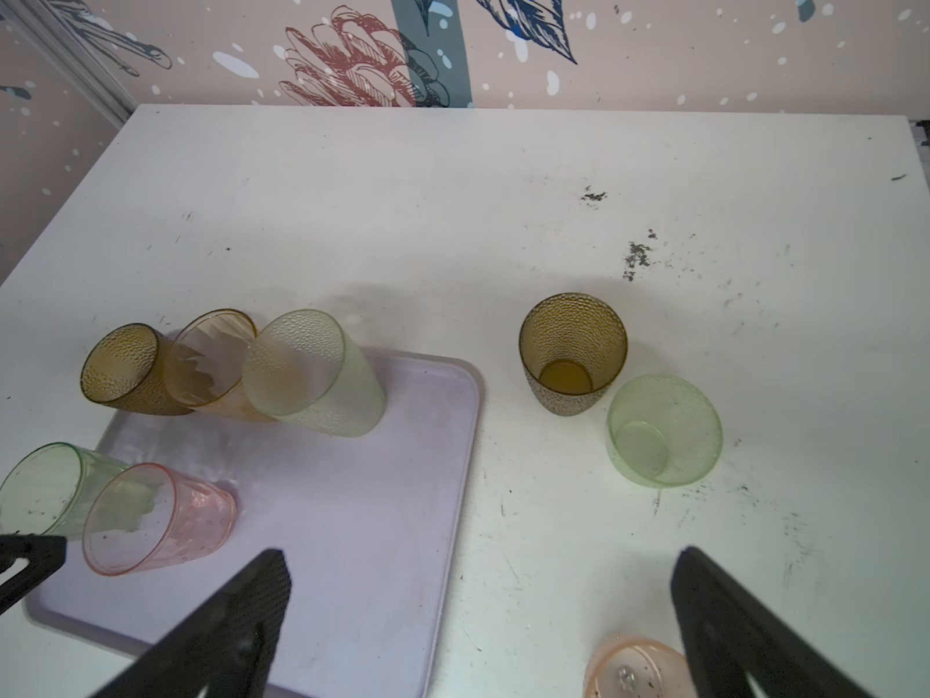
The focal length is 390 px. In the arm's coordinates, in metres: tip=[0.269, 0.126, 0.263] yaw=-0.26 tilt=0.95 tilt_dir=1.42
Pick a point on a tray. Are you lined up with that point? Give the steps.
Tray: pixel (353, 502)
Spot straight below the gripper: (528, 558)
Error right in the picture ≈ -0.153 m
Error up in the picture ≈ 0.043 m
Picture right, in the arm's axes = (cos(yaw), sin(yaw)) = (cos(-0.26), sin(-0.26)) = (0.966, -0.257)
Picture up, in the arm's axes = (-sin(yaw), cos(yaw)) = (0.257, 0.966)
Move = error right × picture right + error up × picture up = -0.153 × (0.966, -0.257) + 0.043 × (0.257, 0.966) = (-0.137, 0.081) m
Goal = tip + move = (0.269, 0.126) + (-0.137, 0.081) = (0.132, 0.207) m
Distance to move = √((-0.137)² + 0.081²) = 0.159 m
Lined up (within 0.02 m)? 0.159 ≥ 0.02, so no
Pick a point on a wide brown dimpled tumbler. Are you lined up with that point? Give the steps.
Wide brown dimpled tumbler: pixel (573, 333)
Spot straight below the gripper: (528, 558)
Error right in the picture ≈ 0.052 m
Error up in the picture ≈ 0.161 m
Picture right, in the arm's axes = (cos(yaw), sin(yaw)) = (cos(-0.26), sin(-0.26)) = (0.966, -0.257)
Picture up, in the arm's axes = (-sin(yaw), cos(yaw)) = (0.257, 0.966)
Move = error right × picture right + error up × picture up = 0.052 × (0.966, -0.257) + 0.161 × (0.257, 0.966) = (0.092, 0.142) m
Goal = tip + move = (0.269, 0.126) + (0.092, 0.142) = (0.361, 0.268) m
Distance to move = √(0.092² + 0.142²) = 0.169 m
Lined up (within 0.02 m)? 0.169 ≥ 0.02, so no
